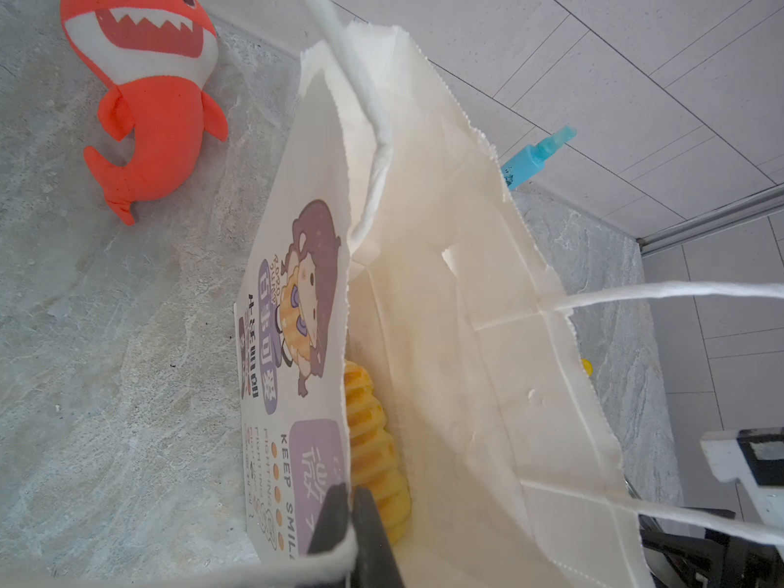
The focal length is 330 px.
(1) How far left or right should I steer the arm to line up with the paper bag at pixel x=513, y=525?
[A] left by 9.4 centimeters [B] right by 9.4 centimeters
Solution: [B]
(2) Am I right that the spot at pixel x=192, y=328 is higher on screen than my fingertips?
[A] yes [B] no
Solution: [A]
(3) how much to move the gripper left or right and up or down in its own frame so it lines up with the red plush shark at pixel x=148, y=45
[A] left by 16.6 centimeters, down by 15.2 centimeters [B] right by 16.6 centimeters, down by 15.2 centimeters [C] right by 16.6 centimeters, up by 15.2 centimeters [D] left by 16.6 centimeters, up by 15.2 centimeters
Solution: [D]
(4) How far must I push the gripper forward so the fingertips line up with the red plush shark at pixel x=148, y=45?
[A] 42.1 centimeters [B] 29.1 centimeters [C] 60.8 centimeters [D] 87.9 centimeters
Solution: [B]
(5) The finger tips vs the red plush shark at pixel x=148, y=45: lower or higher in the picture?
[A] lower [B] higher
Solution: [A]
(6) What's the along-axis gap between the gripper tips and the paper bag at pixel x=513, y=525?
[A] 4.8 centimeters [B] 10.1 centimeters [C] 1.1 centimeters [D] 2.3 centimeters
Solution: [A]
